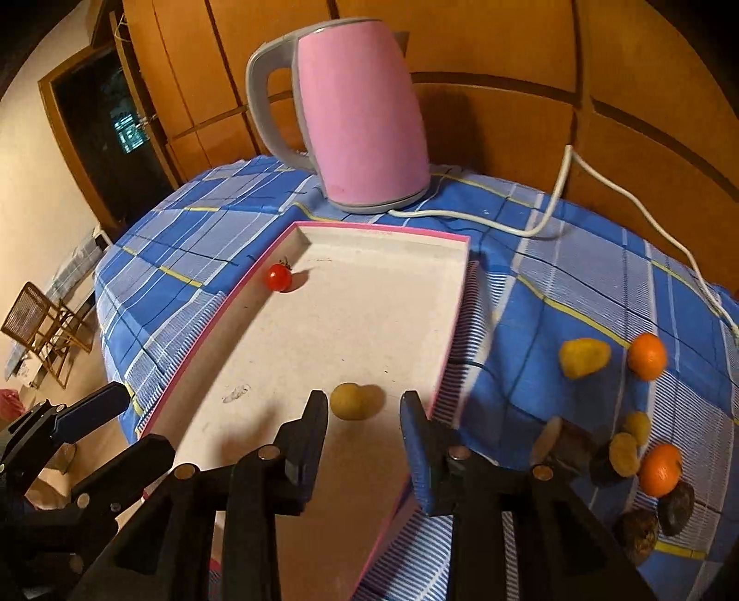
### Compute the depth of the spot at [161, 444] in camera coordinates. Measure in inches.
3.4 inches.

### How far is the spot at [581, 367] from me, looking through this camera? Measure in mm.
Somewhere near 153 millimeters.

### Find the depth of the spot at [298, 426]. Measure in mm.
Looks like 92 millimeters.

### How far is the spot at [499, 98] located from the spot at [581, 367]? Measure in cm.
I get 36.0 centimeters.

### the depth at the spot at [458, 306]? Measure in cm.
Somewhere near 18.4 centimeters.

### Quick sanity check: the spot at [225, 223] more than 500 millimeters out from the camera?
No.

